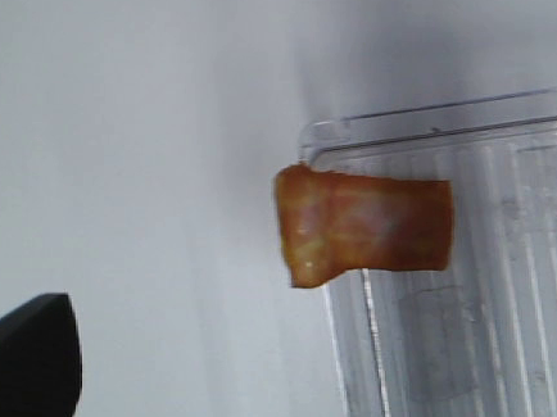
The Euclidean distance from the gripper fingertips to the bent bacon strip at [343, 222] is 16 centimetres.
